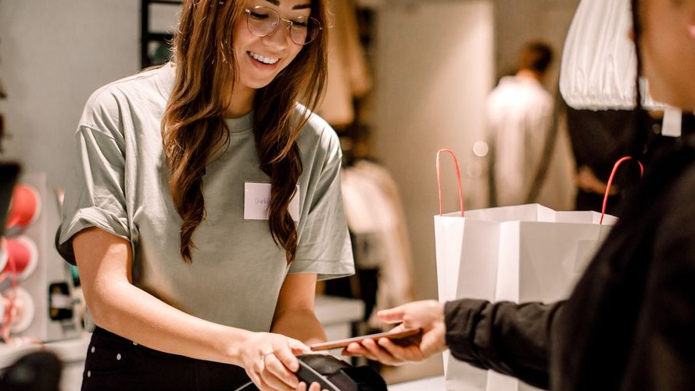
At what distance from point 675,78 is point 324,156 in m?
0.87

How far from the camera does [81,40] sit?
3026mm

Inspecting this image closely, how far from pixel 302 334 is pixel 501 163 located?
10.4 feet

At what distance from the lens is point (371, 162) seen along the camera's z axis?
13.8 ft

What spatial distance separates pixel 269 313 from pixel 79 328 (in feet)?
5.21

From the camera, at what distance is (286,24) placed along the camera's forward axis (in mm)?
1366

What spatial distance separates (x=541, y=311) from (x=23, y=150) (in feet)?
7.92

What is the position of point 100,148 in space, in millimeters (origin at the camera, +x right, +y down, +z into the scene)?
(-404, -76, 1316)

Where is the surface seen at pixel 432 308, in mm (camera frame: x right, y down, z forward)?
(116, 154, 1111)

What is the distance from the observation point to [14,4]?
2.87m

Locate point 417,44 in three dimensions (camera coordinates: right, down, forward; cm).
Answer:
(40, -87, 476)

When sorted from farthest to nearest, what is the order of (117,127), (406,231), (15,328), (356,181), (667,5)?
(406,231) > (356,181) > (15,328) > (117,127) > (667,5)

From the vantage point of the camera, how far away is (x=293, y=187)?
1.44m

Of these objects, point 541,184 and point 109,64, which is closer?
point 109,64

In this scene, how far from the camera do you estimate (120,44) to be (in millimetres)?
3122

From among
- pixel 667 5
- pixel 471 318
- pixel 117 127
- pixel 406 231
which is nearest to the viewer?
pixel 667 5

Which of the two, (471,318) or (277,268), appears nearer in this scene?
(471,318)

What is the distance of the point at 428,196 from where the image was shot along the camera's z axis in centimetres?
490

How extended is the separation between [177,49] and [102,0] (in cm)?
184

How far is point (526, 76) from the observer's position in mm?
4550

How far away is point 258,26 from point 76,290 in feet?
5.82

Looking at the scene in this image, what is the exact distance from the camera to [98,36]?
3.06 metres
